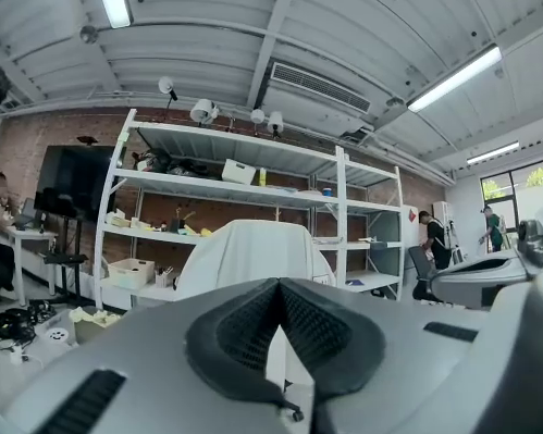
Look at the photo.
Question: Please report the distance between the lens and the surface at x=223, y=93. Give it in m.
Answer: 1.788 m

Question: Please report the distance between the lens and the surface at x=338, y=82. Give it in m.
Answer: 1.476 m

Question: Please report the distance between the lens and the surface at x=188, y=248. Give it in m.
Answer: 1.635 m

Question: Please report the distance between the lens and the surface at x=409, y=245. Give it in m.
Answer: 1.765 m

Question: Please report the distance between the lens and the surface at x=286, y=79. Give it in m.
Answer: 1.290 m

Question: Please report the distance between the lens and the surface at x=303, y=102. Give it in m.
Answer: 1.562 m

